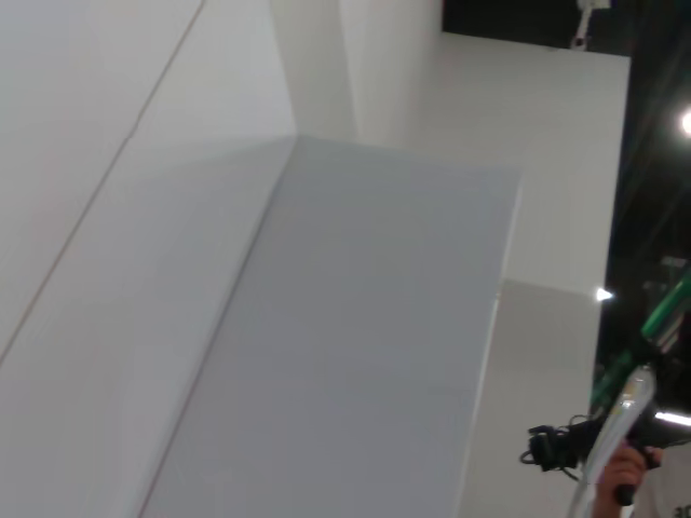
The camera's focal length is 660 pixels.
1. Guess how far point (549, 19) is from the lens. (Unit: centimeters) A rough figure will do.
243 centimeters.
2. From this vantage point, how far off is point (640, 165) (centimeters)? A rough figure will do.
389 centimeters.
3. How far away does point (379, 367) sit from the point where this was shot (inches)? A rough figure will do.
36 inches.
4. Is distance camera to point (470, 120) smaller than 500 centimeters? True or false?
True.
